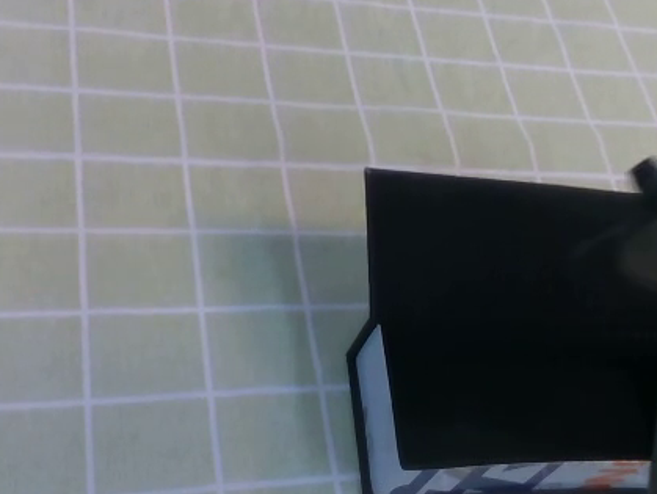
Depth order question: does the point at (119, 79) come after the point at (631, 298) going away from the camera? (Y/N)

Y

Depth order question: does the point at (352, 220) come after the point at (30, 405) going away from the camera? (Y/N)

Y

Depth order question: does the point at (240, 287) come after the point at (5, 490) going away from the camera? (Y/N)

Y

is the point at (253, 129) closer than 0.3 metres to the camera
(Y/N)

N

